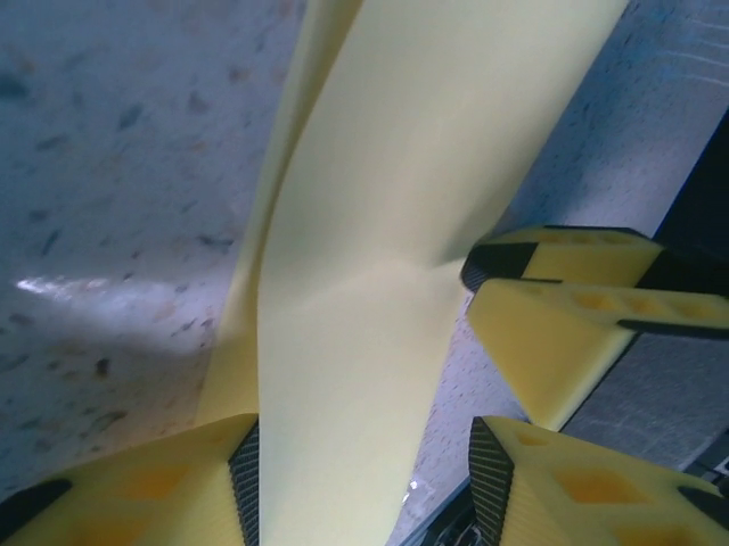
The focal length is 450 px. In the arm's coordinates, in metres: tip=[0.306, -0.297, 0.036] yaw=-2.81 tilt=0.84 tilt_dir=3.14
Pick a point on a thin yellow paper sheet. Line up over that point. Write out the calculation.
Thin yellow paper sheet: pixel (441, 101)
Where the gripper would land: (292, 366)
Error right in the image ≈ 0.049 m
Error up in the image ≈ 0.050 m
Image right, in the arm's axes = (cos(yaw), sin(yaw)) = (cos(-2.81), sin(-2.81)) = (-0.946, -0.326)
Image up, in the arm's axes = (-sin(yaw), cos(yaw)) = (0.326, -0.946)
Move = error right × image right + error up × image up = 0.049 × (-0.946, -0.326) + 0.050 × (0.326, -0.946) = (-0.030, -0.063) m
Target = tip + move = (0.306, -0.297) + (-0.030, -0.063) = (0.276, -0.360) m
Distance to move = √((-0.030)² + (-0.063)²) = 0.070 m
Lined up before the move (within 0.02 m)? 0.070 ≥ 0.02, so no
